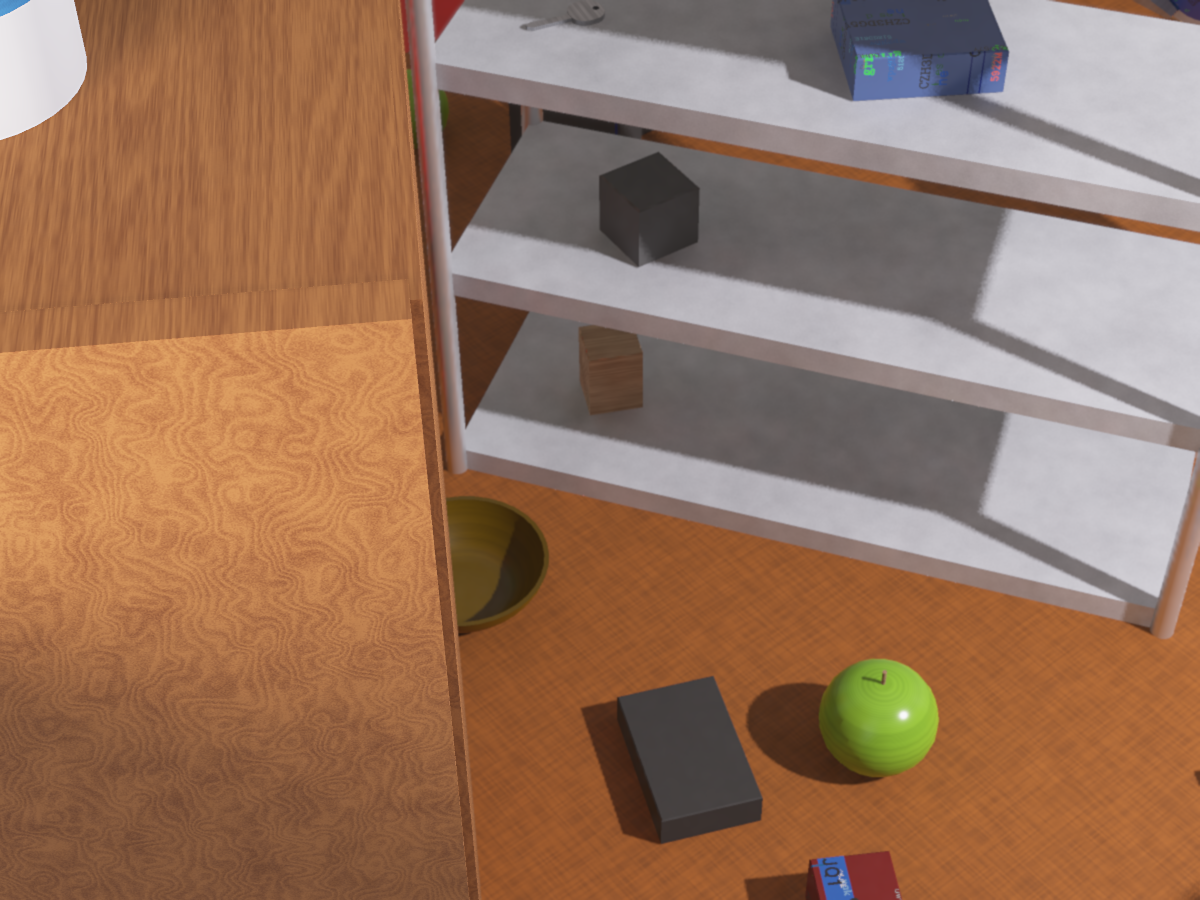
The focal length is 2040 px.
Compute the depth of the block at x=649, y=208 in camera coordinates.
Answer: Its depth is about 4.0ft.
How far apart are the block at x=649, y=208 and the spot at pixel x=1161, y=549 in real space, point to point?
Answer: Just about 1.3ft.
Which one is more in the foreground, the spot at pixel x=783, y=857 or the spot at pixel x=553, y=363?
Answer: The spot at pixel x=783, y=857 sits closer.
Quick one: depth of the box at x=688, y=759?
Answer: It's 3.8ft away.
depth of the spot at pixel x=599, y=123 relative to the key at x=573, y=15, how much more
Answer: 1.1ft, approximately.
